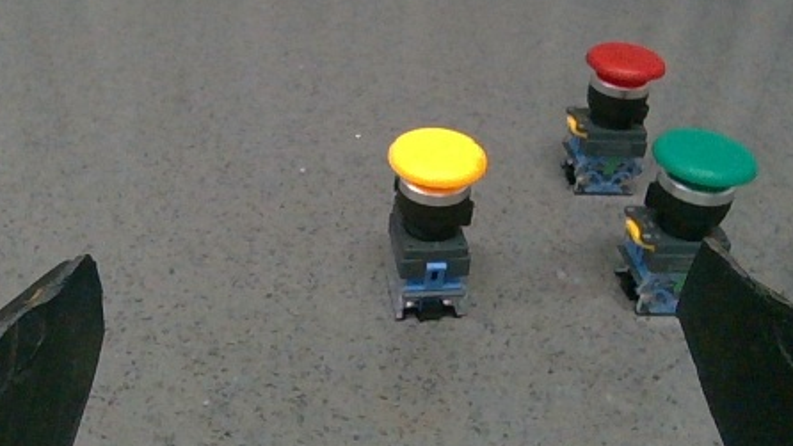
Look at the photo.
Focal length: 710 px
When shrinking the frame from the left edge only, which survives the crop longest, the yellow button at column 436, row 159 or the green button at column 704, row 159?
the green button

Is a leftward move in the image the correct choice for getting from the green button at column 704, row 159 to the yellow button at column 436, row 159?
yes

